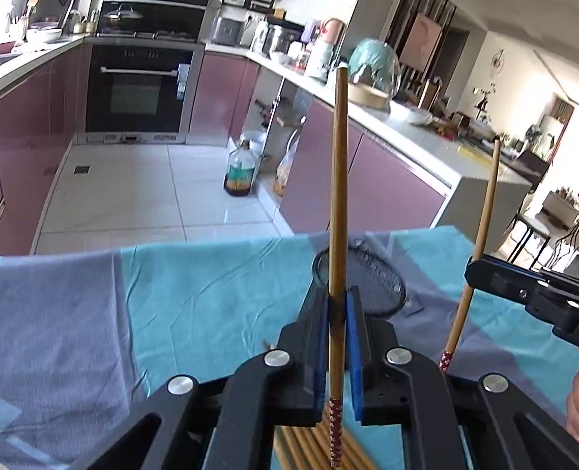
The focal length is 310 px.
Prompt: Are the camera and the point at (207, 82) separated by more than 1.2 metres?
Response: yep

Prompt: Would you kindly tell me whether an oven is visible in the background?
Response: Yes, an oven is visible in the background.

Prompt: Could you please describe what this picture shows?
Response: A black gripper holds an upright wooden stick over a surface covered with a teal and grey-blue cloth, where more sticks and a dark mesh container can be seen, with a kitchen with purple cabinets in the background.

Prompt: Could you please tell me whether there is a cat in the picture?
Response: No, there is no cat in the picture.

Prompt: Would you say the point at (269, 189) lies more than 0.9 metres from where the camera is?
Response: yep

